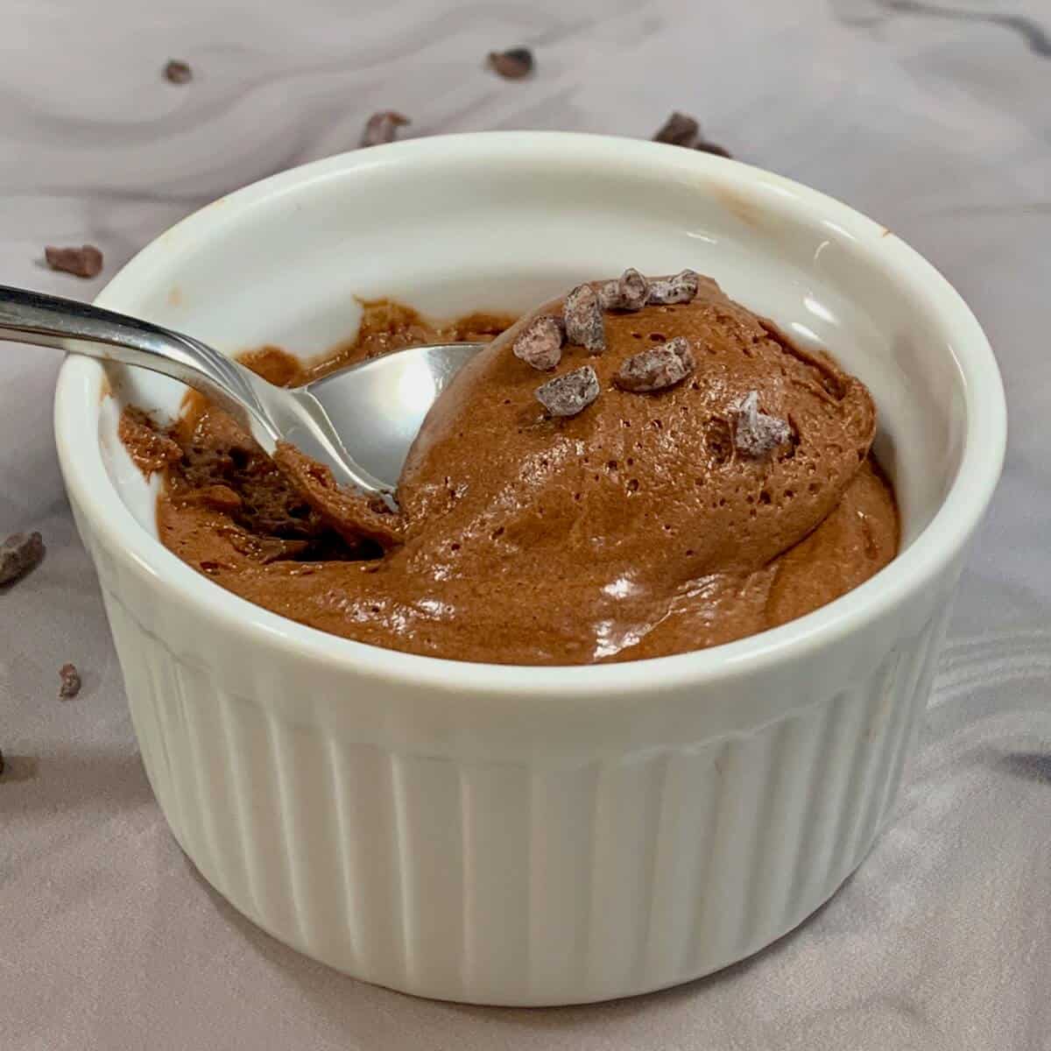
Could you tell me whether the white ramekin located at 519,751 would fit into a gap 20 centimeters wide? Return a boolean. True
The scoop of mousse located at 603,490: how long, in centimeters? 6.6 centimeters end to end.
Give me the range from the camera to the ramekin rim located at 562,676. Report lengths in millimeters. Depth: 206 millimeters.
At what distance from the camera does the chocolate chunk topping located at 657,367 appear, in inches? Its depth is about 9.2 inches.
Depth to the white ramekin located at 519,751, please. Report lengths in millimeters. That's 211 millimeters.
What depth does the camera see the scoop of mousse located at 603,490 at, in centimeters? 23.4 centimeters, roughly.
